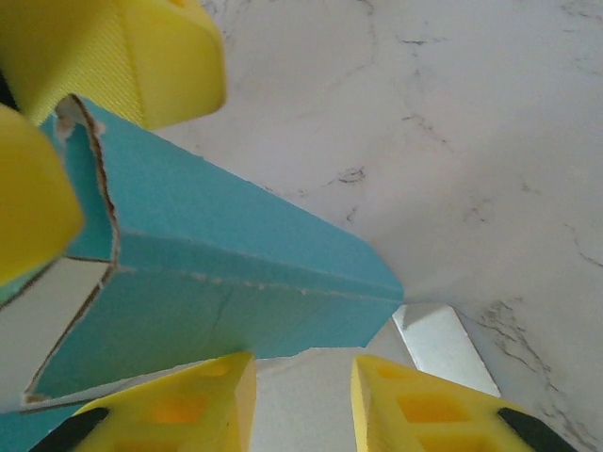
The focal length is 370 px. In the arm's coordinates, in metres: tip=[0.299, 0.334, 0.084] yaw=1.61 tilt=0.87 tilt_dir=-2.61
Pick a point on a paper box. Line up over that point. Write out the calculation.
Paper box: pixel (191, 266)
Spot straight below the gripper: (389, 362)
Error right in the picture ≈ 0.009 m (as if seen from straight overhead; perspective puts the point's pixel left of the landing spot)
Error up in the picture ≈ 0.018 m
Picture right, in the arm's axes = (cos(yaw), sin(yaw)) = (cos(1.61), sin(1.61)) = (-0.039, 0.999)
Picture up, in the arm's axes = (-sin(yaw), cos(yaw)) = (-0.999, -0.039)
Move = error right · picture right + error up · picture up = 0.009 · (-0.039, 0.999) + 0.018 · (-0.999, -0.039) = (-0.018, 0.008) m
New position = tip + move = (0.299, 0.334) + (-0.018, 0.008) = (0.281, 0.342) m
Distance to move = √((-0.018)² + 0.008²) = 0.01970 m
Lined up before the move (within 0.02 m)? 0.01970 < 0.02, so yes
